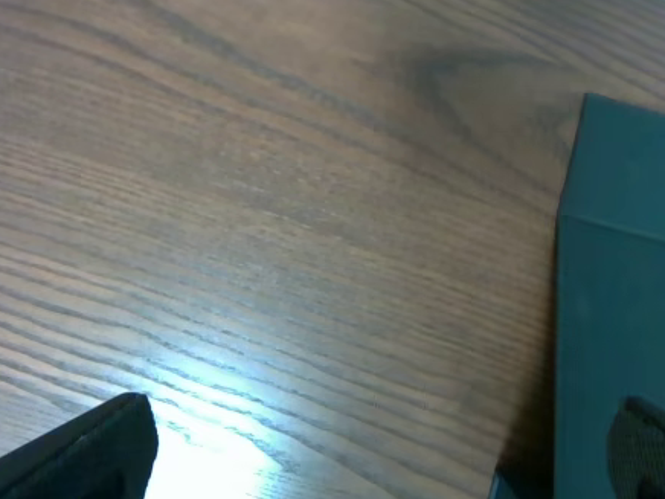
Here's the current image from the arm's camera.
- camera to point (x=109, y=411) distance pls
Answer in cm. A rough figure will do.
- The camera is 9 cm from point (x=109, y=411).
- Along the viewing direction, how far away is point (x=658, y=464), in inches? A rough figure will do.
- It's about 3 in away.
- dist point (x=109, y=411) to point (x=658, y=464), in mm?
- I get 90 mm.
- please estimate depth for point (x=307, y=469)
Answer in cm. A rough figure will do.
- About 30 cm.
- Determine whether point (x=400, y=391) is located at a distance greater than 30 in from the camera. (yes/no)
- no
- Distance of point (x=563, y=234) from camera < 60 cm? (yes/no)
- yes
